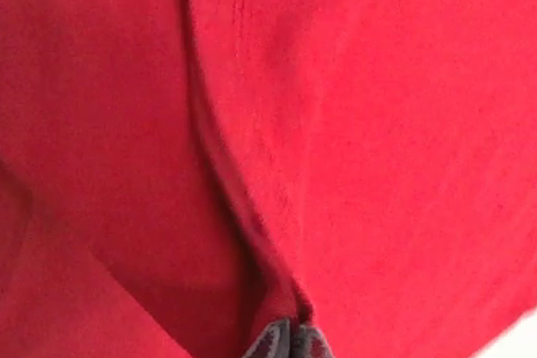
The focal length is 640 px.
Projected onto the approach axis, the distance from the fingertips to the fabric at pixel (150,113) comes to 3.3 inches.
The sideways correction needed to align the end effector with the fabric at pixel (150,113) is 1.9 inches to the left.
